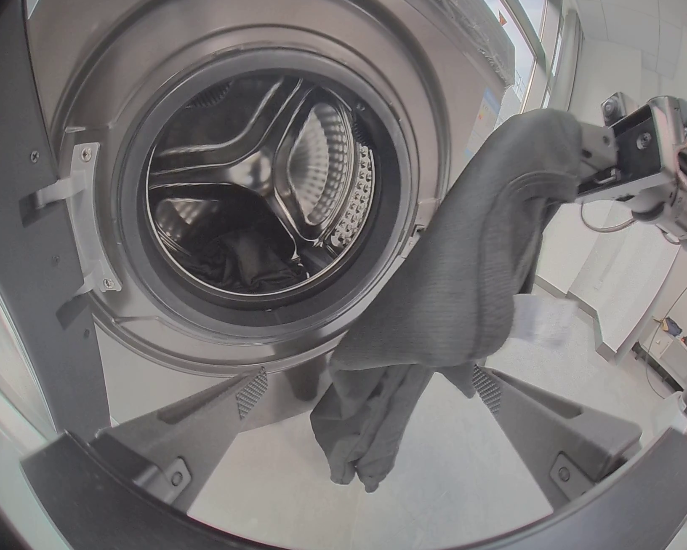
<question>Tell me how far it is between pixel 339,94 and pixel 419,85. Use centimetres. Answer in JSON.</question>
<answer>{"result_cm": 9.7}</answer>
<question>Estimate how far from the lens pixel 334,137 is. Use centimetres. Answer in JSON.</question>
<answer>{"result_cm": 45.6}</answer>
<question>Tell me how far into the scene pixel 339,94 sits, measured from the camera. Use centimetres. Answer in JSON.</question>
<answer>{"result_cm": 17.4}</answer>
<question>How far does pixel 290,336 sit from pixel 491,98? Use centimetres. Answer in JSON.</question>
<answer>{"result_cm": 47.3}</answer>
<question>Could you work out the distance between pixel 179,247 and pixel 334,137? Use centimetres. Answer in JSON.</question>
<answer>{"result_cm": 42.6}</answer>
<question>So how far away from us is pixel 491,98 in this picture? Use centimetres. Answer in JSON.</question>
<answer>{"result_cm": 22.3}</answer>
<question>Which is the far one, pixel 480,130 or pixel 179,247? Answer in JSON.</question>
<answer>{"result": "pixel 179,247"}</answer>
